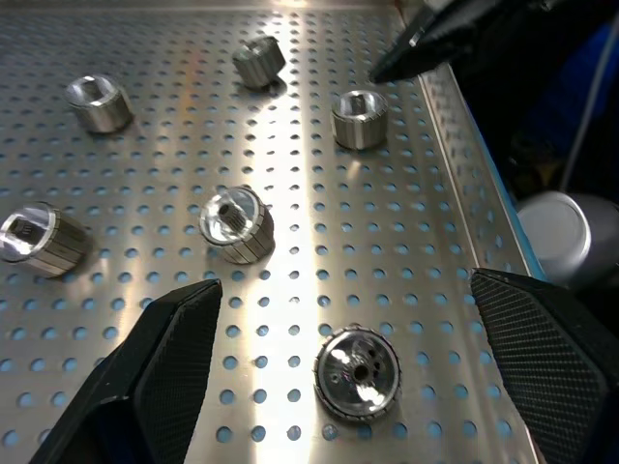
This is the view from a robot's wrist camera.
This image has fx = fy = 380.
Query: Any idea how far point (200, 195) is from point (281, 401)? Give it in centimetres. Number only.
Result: 14.4
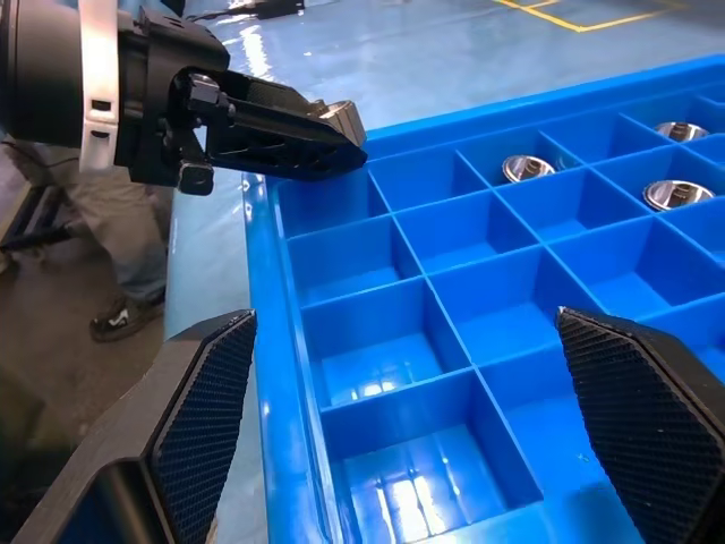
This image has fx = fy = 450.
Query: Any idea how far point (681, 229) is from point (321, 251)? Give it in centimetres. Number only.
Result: 17.8
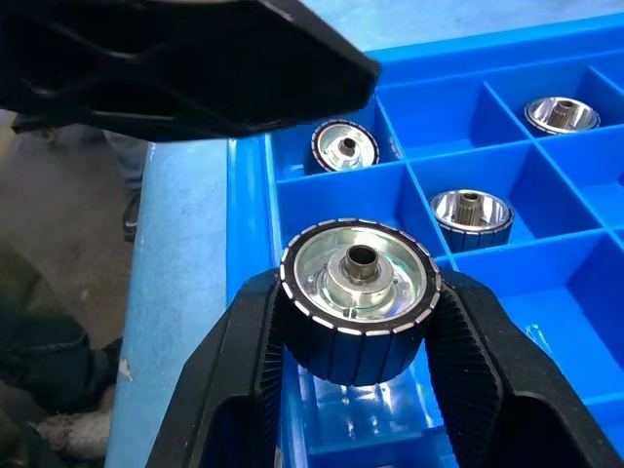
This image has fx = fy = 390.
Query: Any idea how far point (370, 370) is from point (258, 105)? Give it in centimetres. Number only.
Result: 5.9
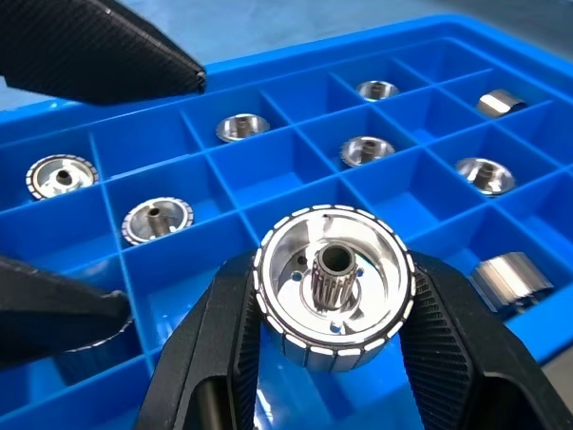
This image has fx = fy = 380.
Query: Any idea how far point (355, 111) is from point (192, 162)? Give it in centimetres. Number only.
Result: 9.7
